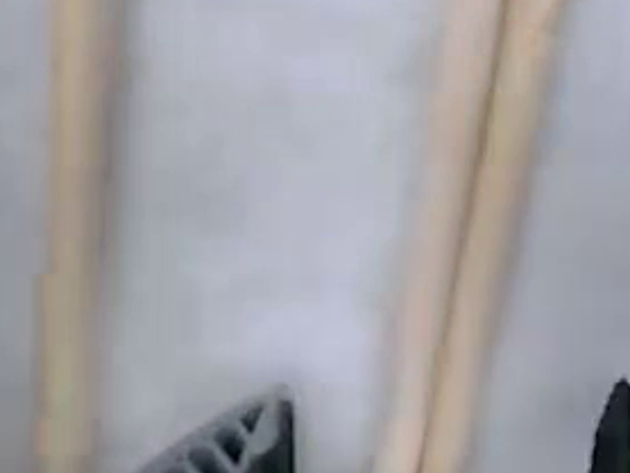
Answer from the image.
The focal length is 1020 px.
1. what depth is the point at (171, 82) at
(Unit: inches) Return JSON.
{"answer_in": 4.3}
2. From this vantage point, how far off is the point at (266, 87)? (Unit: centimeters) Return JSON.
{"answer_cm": 11.0}
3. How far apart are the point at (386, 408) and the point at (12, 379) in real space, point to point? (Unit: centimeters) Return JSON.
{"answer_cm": 4.6}
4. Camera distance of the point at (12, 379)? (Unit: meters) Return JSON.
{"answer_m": 0.124}
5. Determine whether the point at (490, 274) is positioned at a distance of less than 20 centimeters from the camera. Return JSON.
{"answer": true}
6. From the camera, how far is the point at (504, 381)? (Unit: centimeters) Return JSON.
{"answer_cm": 12.7}
